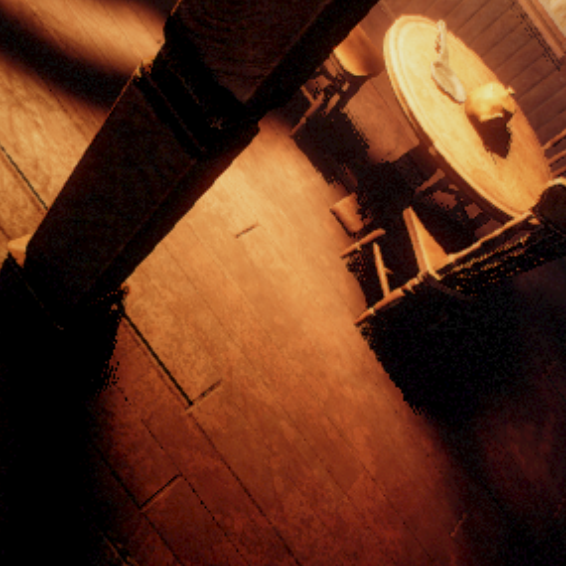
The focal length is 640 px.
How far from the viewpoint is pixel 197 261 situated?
3.22m

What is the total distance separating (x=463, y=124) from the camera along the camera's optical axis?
3.96 metres

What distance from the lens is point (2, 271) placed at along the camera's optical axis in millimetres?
2345

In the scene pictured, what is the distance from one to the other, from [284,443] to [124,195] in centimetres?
152

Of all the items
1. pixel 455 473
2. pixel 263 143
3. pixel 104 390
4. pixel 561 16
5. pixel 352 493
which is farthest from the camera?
pixel 561 16

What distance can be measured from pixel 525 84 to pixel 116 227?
5.03 meters

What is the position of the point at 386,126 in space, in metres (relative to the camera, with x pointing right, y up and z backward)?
(0.71, 1.11, -5.42)

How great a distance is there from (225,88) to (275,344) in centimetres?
178

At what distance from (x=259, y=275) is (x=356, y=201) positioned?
1.18 meters

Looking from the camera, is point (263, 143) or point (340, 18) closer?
point (340, 18)

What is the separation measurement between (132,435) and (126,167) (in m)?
1.07

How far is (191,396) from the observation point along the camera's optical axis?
8.85ft

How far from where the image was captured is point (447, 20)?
6345mm

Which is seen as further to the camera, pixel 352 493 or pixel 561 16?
pixel 561 16

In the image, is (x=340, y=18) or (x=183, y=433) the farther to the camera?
(x=183, y=433)

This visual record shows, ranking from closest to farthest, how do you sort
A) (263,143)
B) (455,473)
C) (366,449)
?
(366,449) < (455,473) < (263,143)

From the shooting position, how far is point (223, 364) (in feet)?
9.74

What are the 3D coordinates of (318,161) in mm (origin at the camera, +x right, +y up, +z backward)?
(180, 726, -4486)

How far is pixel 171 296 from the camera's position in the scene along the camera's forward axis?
2.97 meters

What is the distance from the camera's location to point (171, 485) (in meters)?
2.42

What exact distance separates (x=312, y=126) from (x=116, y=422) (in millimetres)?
2854

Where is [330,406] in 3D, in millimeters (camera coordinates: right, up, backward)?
(231, -652, -3329)

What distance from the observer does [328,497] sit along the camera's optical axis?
2.98m
